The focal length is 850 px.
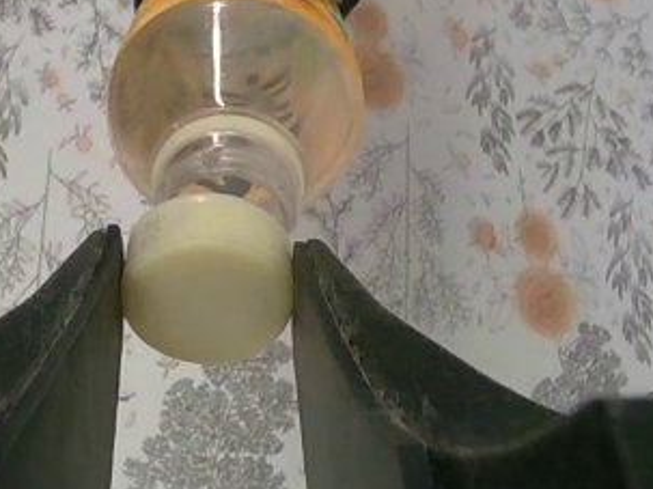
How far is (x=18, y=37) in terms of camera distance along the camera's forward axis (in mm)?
451

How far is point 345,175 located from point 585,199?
0.169 meters

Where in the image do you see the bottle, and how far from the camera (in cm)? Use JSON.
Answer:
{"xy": [238, 65], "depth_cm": 17.2}

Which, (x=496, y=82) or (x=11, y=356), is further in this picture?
(x=496, y=82)

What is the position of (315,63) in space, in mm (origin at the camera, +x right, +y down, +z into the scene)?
(-2, -39, 181)

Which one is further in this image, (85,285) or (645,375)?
(645,375)

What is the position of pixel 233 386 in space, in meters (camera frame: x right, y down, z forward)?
(-0.049, 0.073, 0.450)

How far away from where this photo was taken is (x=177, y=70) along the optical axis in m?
0.173

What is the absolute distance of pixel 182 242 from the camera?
13.6 centimetres

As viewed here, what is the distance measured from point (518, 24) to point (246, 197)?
48.7 cm

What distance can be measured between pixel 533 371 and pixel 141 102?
393 mm

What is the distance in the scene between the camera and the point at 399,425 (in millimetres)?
74

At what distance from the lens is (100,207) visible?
0.445 metres

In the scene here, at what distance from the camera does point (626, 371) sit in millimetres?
548

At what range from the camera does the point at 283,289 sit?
0.142 metres

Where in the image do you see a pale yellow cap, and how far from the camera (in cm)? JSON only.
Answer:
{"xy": [207, 281], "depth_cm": 13.8}

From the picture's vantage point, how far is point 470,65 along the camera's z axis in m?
0.568

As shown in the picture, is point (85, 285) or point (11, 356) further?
point (85, 285)

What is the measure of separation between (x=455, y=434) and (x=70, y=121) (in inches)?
16.45
